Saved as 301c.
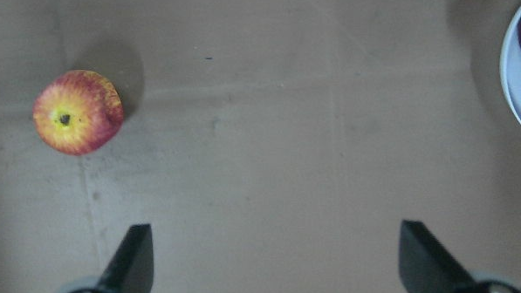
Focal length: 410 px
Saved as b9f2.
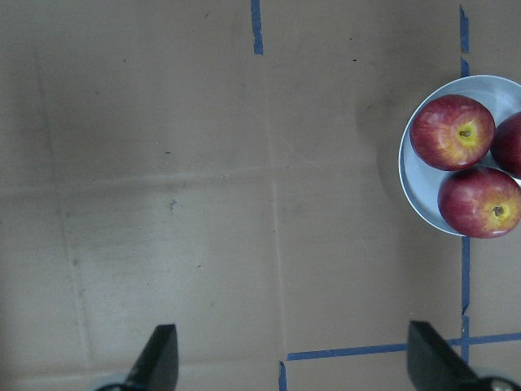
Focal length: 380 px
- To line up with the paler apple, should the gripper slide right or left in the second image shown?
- Right
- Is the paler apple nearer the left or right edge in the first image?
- Left
